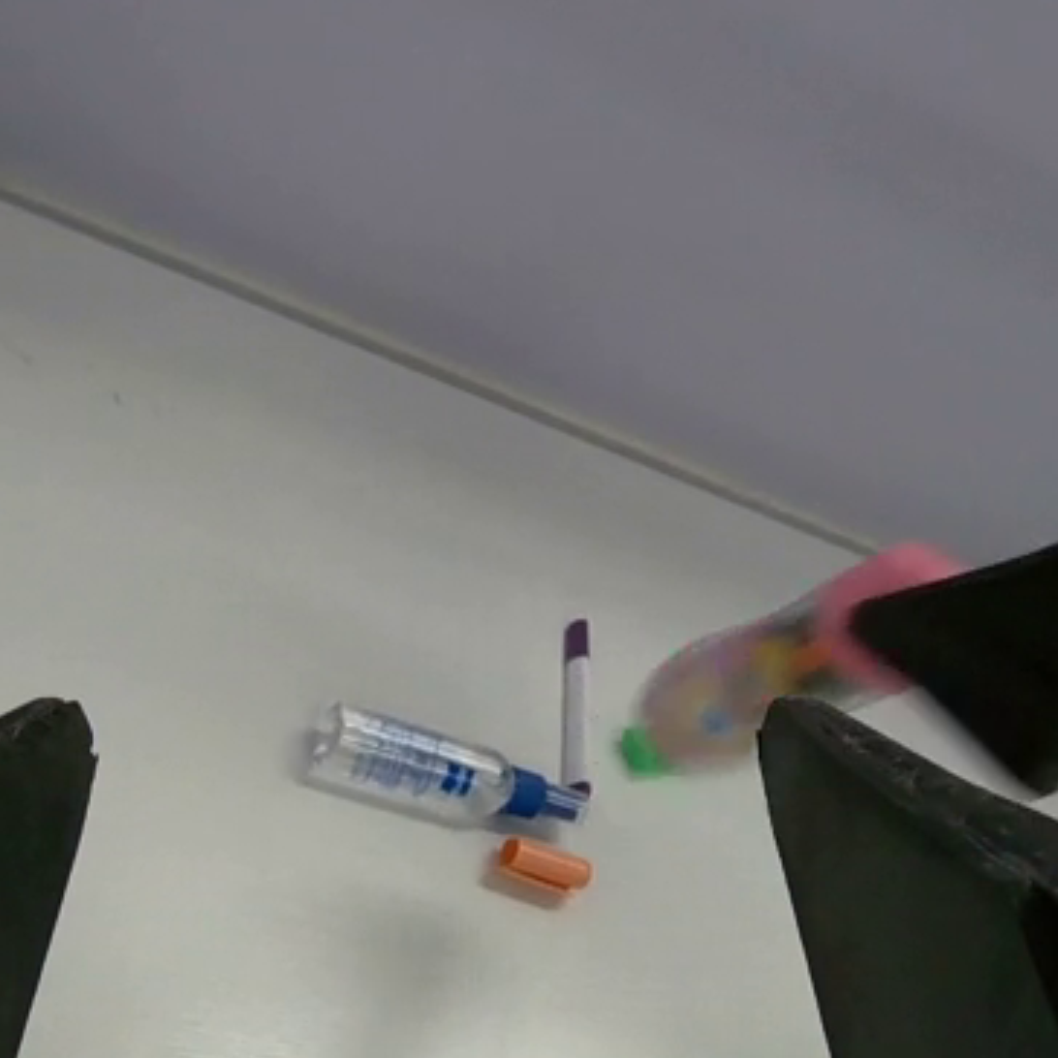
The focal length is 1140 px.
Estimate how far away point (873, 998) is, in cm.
11.3
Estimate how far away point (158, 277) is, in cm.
70.3
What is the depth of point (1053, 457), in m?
0.835
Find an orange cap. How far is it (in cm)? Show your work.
Location: (527, 861)
Edges: (500, 852), (589, 881)
Apparent size = √((589 − 500)² + (881 − 852)²) = 94 px
Real size ≈ 4.3 cm
Depth = focal length × real size / apparent size = 1140 × 4.3 / 94 = 52.1 cm
